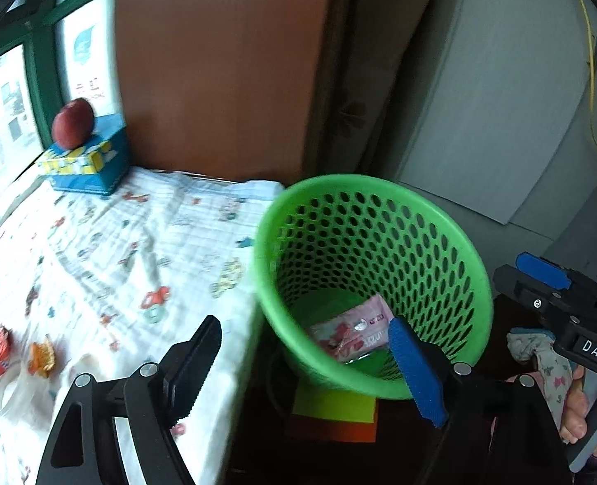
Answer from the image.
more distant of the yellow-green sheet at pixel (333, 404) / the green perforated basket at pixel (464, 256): The yellow-green sheet.
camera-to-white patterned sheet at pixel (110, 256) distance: 262 mm.
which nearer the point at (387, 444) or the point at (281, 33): The point at (281, 33).
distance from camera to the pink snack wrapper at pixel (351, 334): 335 mm.
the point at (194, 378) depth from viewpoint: 76 mm.
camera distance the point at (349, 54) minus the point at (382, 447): 61 mm.
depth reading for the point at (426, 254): 334 mm.
